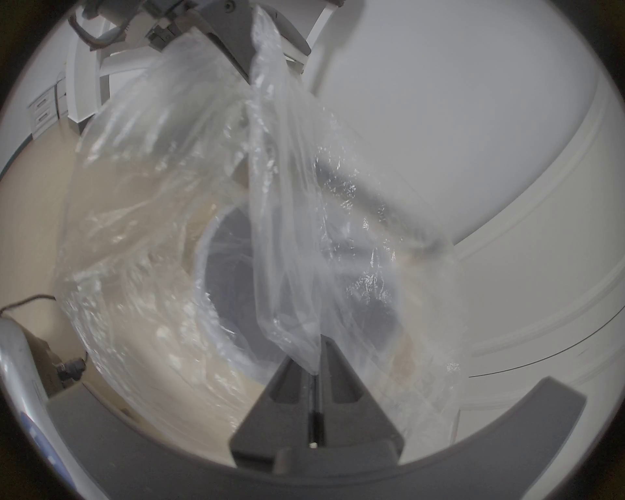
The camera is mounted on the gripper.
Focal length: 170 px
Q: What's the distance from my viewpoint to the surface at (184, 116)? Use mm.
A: 398 millimeters
